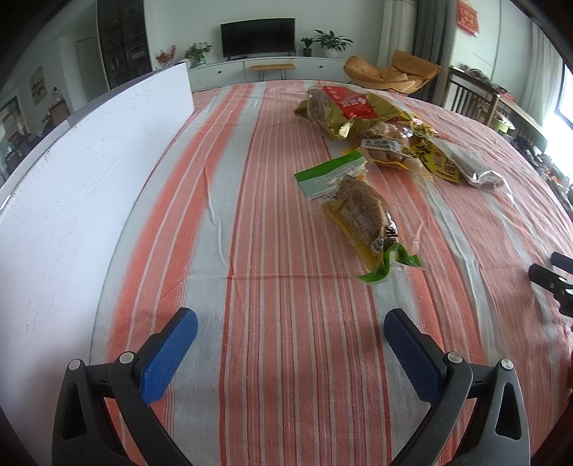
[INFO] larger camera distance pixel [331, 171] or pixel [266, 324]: Pixel [331, 171].
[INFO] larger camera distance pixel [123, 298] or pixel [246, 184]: Pixel [246, 184].
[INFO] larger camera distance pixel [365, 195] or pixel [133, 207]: Pixel [133, 207].
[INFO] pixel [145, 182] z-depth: 19.0cm.
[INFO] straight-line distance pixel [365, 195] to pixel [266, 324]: 9.9cm.
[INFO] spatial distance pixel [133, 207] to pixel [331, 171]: 18.5cm.
